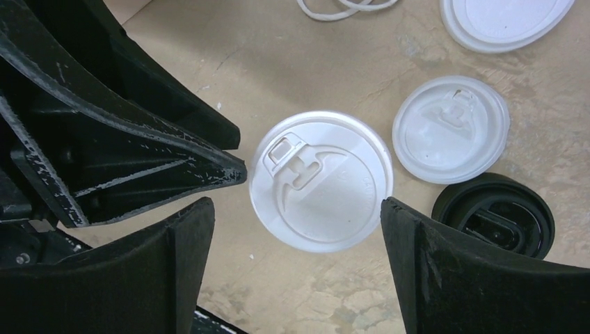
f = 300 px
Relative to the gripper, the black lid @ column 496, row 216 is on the right.
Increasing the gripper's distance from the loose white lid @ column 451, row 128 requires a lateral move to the left.
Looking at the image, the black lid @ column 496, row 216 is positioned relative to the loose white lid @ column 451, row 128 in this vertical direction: down.
